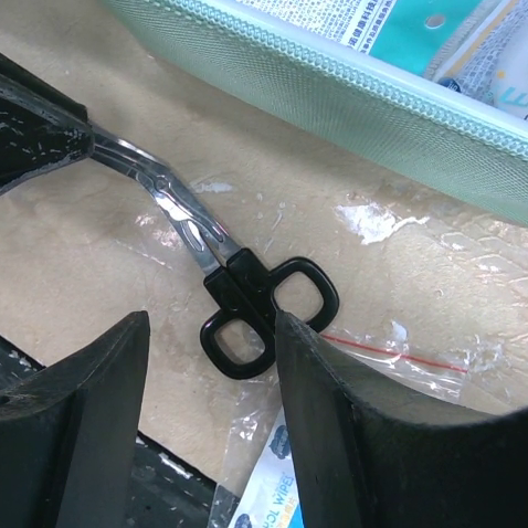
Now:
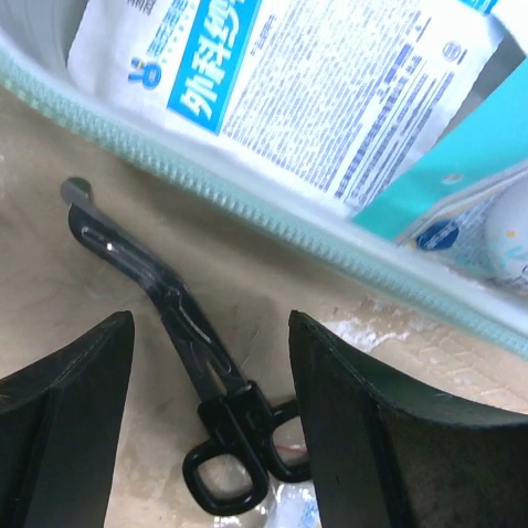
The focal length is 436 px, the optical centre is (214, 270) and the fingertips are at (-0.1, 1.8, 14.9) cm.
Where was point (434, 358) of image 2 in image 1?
[457, 243]
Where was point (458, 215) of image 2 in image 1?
[459, 74]
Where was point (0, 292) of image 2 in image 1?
[63, 187]
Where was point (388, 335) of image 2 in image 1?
[407, 219]
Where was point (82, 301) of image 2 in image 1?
[123, 195]
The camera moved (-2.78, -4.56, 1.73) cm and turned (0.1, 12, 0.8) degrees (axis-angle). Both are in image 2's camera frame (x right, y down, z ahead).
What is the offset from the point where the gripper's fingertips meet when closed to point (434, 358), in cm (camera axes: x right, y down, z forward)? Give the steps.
Match in image 1: (457, 243)
Lens distortion: small
Corrected for the turn = (457, 243) rotated by (-0.1, -12, -0.8) degrees = (348, 244)
Disparity in y = 244 − 358 = -114 px
Pixels from centre = 244 − 270 = -26 px
Depth = (focal length × move down − pixels from centre × move ahead) ÷ disparity = (436 × (-4.56) − (-26) × 1.73) ÷ (-114) = (-1988.16 − (-44.98)) ÷ (-114) = -1943.18 ÷ (-114) = 17.0 cm
Right of the camera = (x − centre x) × depth ÷ focal length = (434 − 214) × 17.0 ÷ 436 = 8.6 cm
Down from the camera = (y − centre y) × depth ÷ focal length = (358 − 270) × 17.0 ÷ 436 = 3.4 cm
From the fingertips = (right, down, depth) − fingertips = (8.6, 3.4, 17.0) − (-0.1, 1.8, 14.9) = (8.7, 1.6, 2.1) cm
Between the fingers? no
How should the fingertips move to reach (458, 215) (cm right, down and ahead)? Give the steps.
Match in image 1: (459, 74)
Lens distortion: small
Corrected for the turn = (459, 74) rotated by (-0.1, -12, -0.8) degrees = (348, 89)
Disparity in y = 89 − 215 = -126 px
Pixels from centre = 89 − 270 = -181 px
Depth = (focal length × move down − pixels from centre × move ahead) ÷ disparity = (436 × (-4.56) − (-181) × 1.73) ÷ (-126) = (-1988.16 − (-313.13)) ÷ (-126) = -1675.03 ÷ (-126) = 13.3 cm
Right of the camera = (x − centre x) × depth ÷ focal length = (458 − 214) × 13.3 ÷ 436 = 7.4 cm
Down from the camera = (y − centre y) × depth ÷ focal length = (215 − 270) × 13.3 ÷ 436 = -1.7 cm
From the fingertips = (right, down, depth) − fingertips = (7.4, -1.7, 13.3) − (-0.1, 1.8, 14.9) = (7.5, -3.5, -1.6) cm
Between the fingers? no
